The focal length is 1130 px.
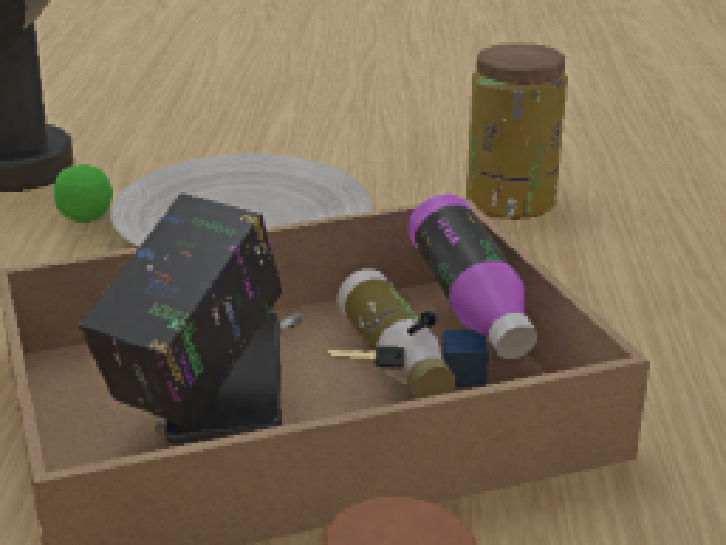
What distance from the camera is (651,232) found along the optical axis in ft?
3.46

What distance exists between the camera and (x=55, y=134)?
117.1 centimetres

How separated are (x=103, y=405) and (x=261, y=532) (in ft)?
0.59

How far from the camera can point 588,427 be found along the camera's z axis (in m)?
0.74

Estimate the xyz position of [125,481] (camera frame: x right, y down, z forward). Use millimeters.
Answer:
(-133, 117, 629)

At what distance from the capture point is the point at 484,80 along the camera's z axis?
3.375 ft

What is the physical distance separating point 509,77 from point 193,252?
1.342ft

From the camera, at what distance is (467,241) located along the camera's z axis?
84.0cm

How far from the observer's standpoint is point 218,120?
51.42 inches

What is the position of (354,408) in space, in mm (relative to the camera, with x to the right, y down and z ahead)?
(-7, 94, 802)

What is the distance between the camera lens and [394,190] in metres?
1.13

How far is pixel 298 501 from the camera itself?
0.68 meters

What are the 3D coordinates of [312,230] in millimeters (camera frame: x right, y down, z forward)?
(-41, -34, 896)

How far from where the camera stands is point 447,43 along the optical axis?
1.56m
